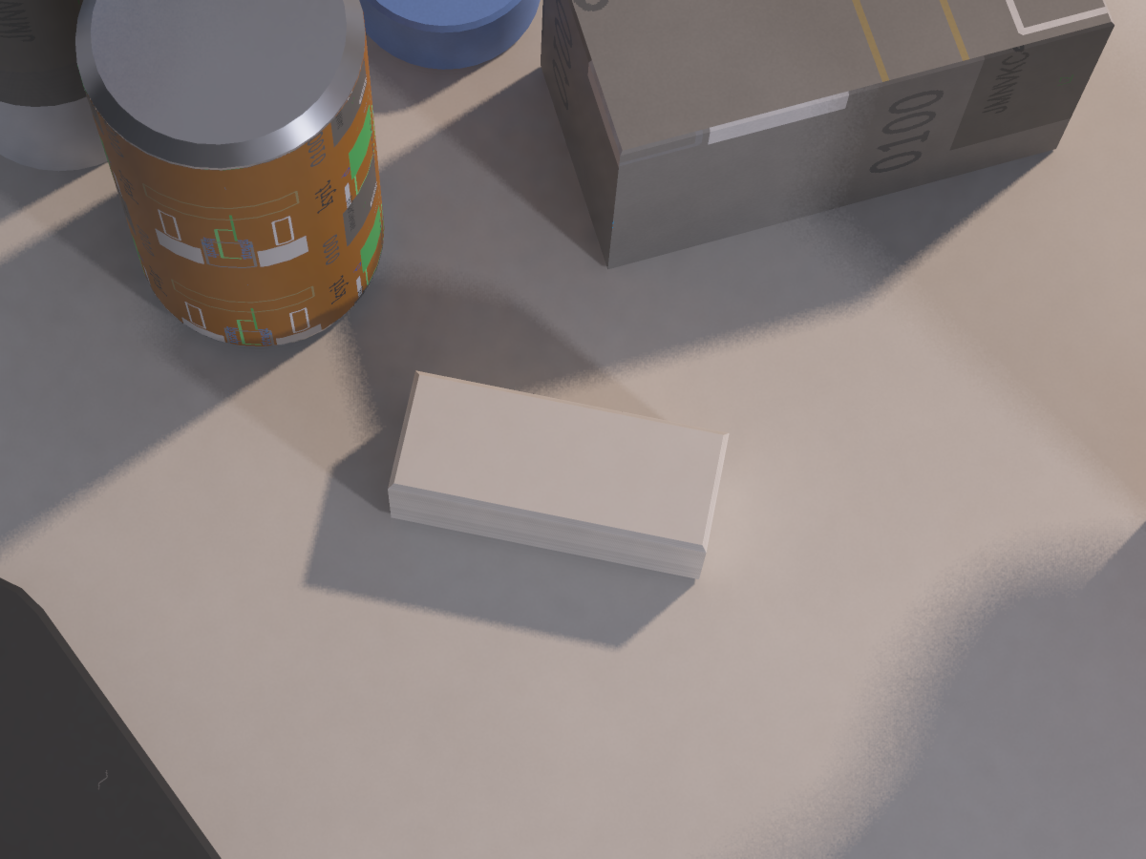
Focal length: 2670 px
[INFO] range the block located at <557, 474> to the can located at <241, 157>: 0.126 metres
[INFO] pixel <115, 211> vs the can located at <241, 157> closest: the can located at <241, 157>
[INFO] depth to pixel <906, 48>: 0.662 metres
[INFO] depth reading for the block located at <557, 474>: 0.672 metres
[INFO] pixel <371, 47> camera distance: 0.740 metres
